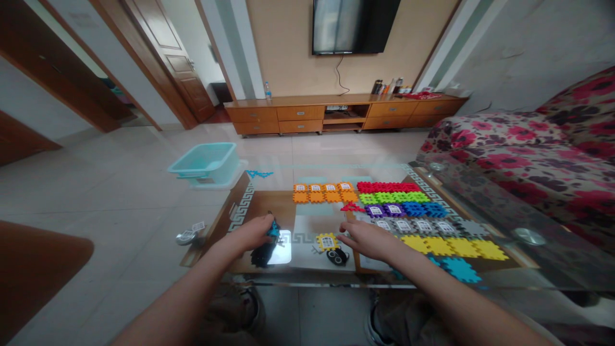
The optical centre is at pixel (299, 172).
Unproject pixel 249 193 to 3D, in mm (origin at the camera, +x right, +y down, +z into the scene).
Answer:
(-191, 108, 571)

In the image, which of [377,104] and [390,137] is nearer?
[377,104]

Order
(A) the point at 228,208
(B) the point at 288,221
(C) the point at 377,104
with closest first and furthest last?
(A) the point at 228,208 < (B) the point at 288,221 < (C) the point at 377,104

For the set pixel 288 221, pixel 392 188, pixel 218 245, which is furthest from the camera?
pixel 288 221

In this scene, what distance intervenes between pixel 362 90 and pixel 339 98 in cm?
28.4

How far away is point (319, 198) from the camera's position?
0.517 m

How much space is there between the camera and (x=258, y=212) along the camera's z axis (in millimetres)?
861

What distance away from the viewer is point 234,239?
0.291 meters

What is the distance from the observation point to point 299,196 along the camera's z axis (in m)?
0.524

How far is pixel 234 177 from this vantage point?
0.641 metres

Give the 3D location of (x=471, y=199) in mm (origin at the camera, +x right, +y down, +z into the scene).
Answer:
(1037, 214, 895)

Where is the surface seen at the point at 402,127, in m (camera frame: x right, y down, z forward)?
(1.283, -0.734, 1.847)

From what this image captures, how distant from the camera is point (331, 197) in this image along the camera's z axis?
0.513 meters

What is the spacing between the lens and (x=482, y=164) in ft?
2.546

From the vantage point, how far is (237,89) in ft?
5.562

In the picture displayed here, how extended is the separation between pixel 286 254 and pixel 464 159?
115.6 centimetres

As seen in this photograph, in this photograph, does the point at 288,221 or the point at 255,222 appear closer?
the point at 255,222

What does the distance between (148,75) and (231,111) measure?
95.4cm

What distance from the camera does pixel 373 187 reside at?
53.7cm

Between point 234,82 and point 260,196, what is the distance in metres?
1.703

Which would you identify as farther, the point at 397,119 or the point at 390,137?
the point at 390,137

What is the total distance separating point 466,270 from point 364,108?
6.185 feet

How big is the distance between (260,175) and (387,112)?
5.533 ft
